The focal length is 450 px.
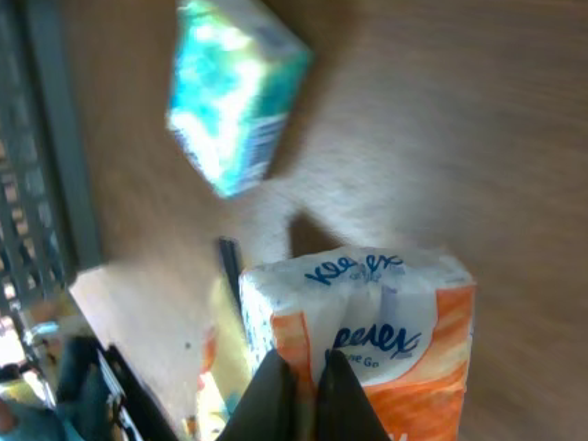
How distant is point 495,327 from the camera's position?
140 mm

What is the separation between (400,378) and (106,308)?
584mm

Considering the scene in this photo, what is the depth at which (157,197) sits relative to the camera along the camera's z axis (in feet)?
1.122

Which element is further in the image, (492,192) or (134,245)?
(134,245)

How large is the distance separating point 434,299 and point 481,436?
94 millimetres

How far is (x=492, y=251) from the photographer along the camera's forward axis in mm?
133

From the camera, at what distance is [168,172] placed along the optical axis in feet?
1.031

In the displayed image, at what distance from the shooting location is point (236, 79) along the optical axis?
0.168 metres

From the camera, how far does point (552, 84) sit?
4.23 inches

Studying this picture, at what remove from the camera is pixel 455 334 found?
0.095m

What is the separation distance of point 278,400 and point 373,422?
0.016 m

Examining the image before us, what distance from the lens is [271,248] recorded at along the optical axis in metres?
0.233

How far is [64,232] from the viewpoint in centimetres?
49.4

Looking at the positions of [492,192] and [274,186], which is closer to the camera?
[492,192]

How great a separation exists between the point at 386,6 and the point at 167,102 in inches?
7.23

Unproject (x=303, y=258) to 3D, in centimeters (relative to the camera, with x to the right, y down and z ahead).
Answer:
(0.2, 0.9, 10.2)

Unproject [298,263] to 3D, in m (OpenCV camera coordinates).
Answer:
(0.001, 0.010, 0.099)

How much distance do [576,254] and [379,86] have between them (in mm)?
78

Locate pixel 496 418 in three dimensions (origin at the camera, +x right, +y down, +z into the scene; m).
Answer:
(0.068, 0.066, 0.149)

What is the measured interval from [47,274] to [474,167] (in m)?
0.489

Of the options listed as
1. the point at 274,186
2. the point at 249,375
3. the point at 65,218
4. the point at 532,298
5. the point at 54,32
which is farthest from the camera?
the point at 65,218

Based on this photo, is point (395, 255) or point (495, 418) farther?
point (495, 418)

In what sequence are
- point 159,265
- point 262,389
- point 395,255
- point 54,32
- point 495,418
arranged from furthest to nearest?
point 54,32 → point 159,265 → point 495,418 → point 395,255 → point 262,389
